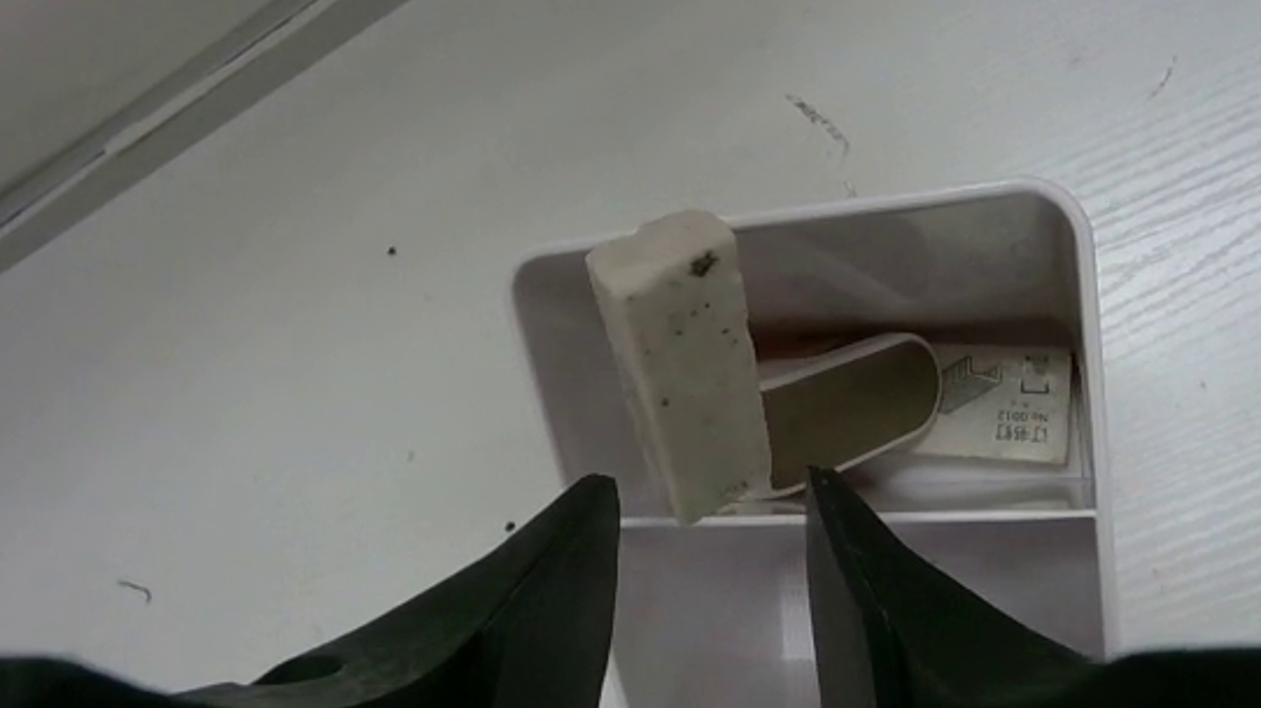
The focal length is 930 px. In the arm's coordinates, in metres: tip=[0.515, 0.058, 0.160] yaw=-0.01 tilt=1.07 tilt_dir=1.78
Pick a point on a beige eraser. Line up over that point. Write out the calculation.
Beige eraser: pixel (670, 285)
Going straight down, the gripper lands at: (711, 491)
Gap right in the image: about 0.008 m, after correcting for the viewing angle (in raw pixels, the point is left of the landing spot)
Gap up in the image: about 0.026 m
Image right, in the arm's axes = (cos(yaw), sin(yaw)) = (cos(-0.01), sin(-0.01)) = (1.000, -0.010)
Image up, in the arm's axes = (-sin(yaw), cos(yaw)) = (0.010, 1.000)
Move = gap right * image right + gap up * image up = 0.008 * (1.000, -0.010) + 0.026 * (0.010, 1.000) = (0.008, 0.026) m
New position = tip + move = (0.515, 0.058) + (0.008, 0.026) = (0.523, 0.084) m
Distance to move = sqrt(0.008^2 + 0.026^2) = 0.027 m
Lined up before the move (within 0.02 m)? 0.027 >= 0.02, so no
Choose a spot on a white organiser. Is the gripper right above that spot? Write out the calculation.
White organiser: pixel (980, 262)
Going straight down, the gripper lands at: (711, 491)
Gap right in the image: about 0.041 m
Gap up in the image: about 0.042 m
Image right, in the arm's axes = (cos(yaw), sin(yaw)) = (cos(-0.01), sin(-0.01)) = (1.000, -0.010)
Image up, in the arm's axes = (-sin(yaw), cos(yaw)) = (0.010, 1.000)
Move = gap right * image right + gap up * image up = 0.041 * (1.000, -0.010) + 0.042 * (0.010, 1.000) = (0.041, 0.042) m
New position = tip + move = (0.515, 0.058) + (0.041, 0.042) = (0.556, 0.100) m
Distance to move = sqrt(0.041^2 + 0.042^2) = 0.059 m
Lined up (within 0.02 m)? 0.059 >= 0.02, so no
